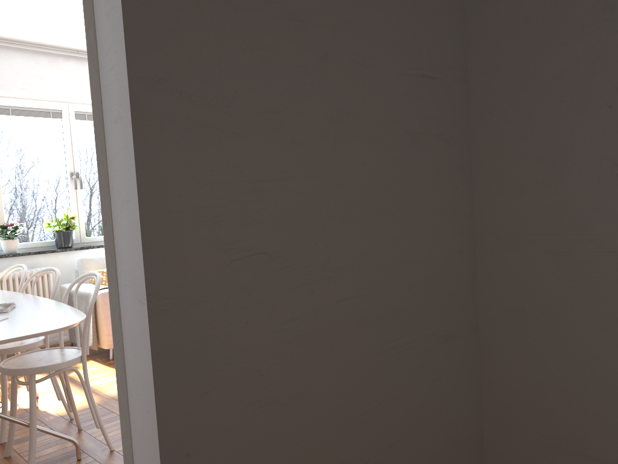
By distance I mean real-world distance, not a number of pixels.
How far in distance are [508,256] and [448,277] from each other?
203 mm

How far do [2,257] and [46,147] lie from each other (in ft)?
4.07

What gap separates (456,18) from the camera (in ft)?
5.20

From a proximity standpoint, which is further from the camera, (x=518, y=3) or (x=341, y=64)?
(x=518, y=3)

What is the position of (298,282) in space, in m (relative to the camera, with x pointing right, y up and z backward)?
(-0.02, -0.09, -1.14)

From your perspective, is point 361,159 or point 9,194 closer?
point 361,159

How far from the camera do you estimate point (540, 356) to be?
1554 millimetres

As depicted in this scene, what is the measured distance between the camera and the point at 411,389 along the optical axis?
1.43 metres

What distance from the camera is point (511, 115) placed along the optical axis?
1.55 metres

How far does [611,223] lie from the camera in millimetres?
1389

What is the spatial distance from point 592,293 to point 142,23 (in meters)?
1.28

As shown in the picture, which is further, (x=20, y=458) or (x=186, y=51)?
(x=20, y=458)

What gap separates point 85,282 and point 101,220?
3.17 feet

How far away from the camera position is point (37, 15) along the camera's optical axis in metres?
4.41

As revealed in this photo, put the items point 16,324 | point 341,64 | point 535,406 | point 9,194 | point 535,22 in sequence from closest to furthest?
point 341,64 < point 535,22 < point 535,406 < point 16,324 < point 9,194

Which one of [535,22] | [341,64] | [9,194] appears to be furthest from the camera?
[9,194]

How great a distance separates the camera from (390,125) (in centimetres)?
136

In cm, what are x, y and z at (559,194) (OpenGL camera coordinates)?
(69, 13, -147)

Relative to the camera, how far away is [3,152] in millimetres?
5207

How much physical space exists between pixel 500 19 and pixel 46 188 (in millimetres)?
5104

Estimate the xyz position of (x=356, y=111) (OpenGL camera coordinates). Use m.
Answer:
(0.11, 0.31, -1.27)

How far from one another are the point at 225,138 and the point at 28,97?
5.17 m

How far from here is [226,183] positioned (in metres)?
1.01
